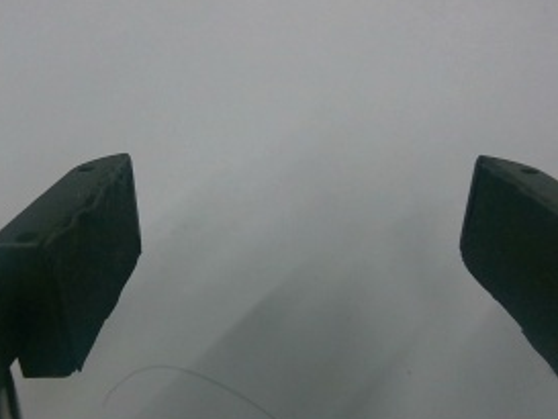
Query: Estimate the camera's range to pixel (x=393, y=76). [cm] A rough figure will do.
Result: 18 centimetres
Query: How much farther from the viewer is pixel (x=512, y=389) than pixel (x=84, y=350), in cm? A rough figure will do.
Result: 3 centimetres
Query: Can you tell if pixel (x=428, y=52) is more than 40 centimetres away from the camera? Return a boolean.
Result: false
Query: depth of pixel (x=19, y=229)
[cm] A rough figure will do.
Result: 7 centimetres
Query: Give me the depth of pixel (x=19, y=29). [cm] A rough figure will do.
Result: 21 centimetres
